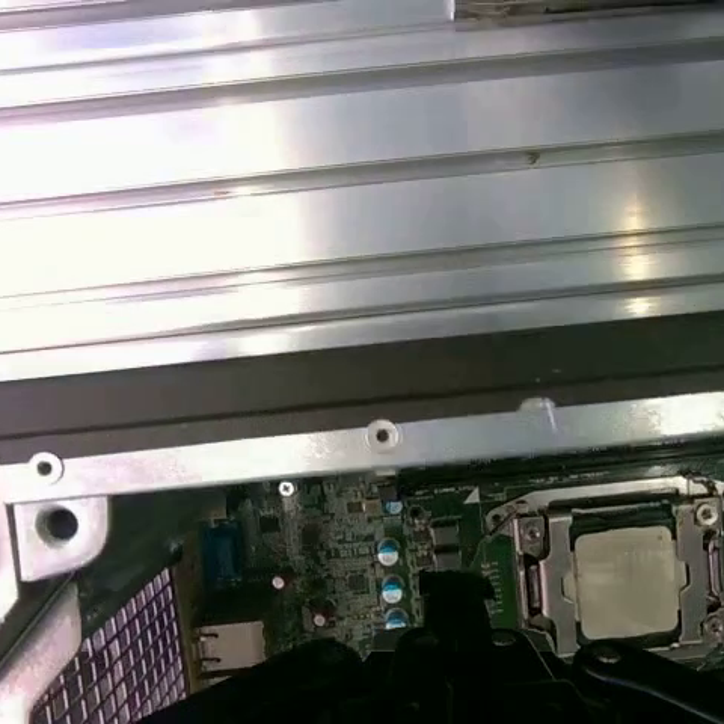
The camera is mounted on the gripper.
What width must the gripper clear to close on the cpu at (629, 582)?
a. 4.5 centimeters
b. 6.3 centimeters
a
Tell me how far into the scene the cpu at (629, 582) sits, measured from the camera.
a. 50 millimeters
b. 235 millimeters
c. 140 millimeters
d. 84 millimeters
b
